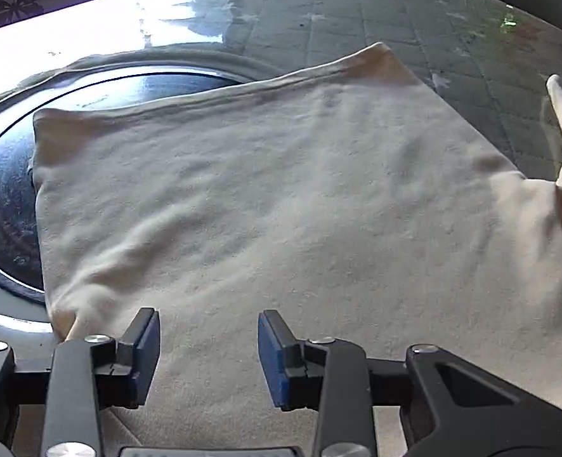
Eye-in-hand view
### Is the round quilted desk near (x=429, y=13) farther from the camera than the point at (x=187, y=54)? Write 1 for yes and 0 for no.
1

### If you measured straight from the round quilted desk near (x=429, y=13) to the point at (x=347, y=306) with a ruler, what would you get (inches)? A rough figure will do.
roughly 18 in

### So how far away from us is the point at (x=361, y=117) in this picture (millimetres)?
About 315 mm.

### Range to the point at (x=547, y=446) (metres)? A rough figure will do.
It's roughly 0.06 m from the lens.

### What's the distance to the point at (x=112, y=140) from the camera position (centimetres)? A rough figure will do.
Depth: 29 cm.

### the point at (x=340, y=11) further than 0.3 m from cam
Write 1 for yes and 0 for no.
1

